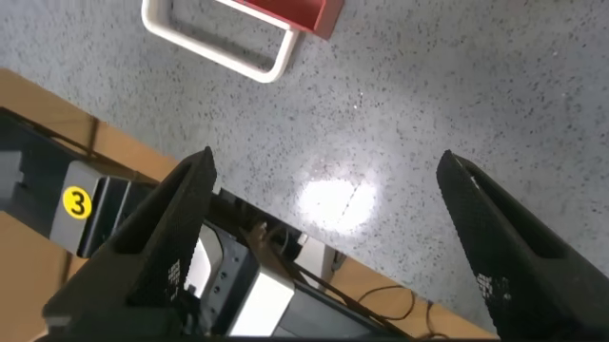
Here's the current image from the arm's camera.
Which one is more distant from the lens: the spot at pixel (239, 262) or the spot at pixel (488, 186)?

the spot at pixel (239, 262)

What's the depth to the spot at pixel (51, 158)?

446 millimetres

Q: distance between the spot at pixel (51, 158) and the spot at pixel (488, 186)?

550 millimetres

